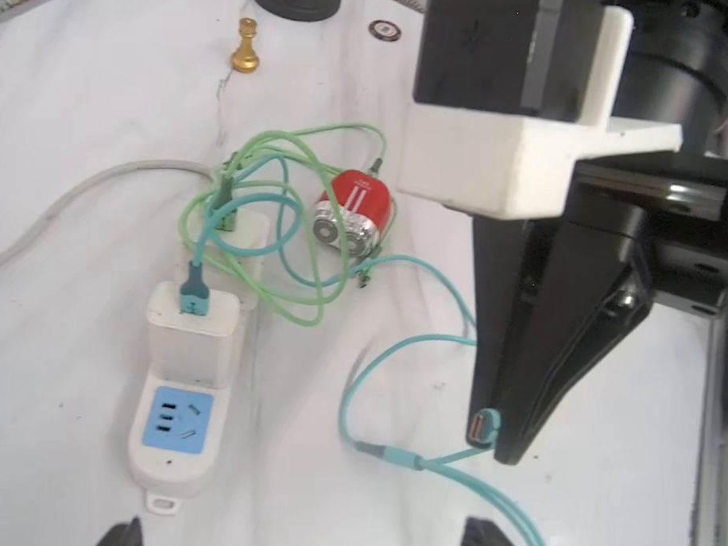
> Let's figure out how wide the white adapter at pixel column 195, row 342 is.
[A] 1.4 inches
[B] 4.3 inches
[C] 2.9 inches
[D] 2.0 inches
D
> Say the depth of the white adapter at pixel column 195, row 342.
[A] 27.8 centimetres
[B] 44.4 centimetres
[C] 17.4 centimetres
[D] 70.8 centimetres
A
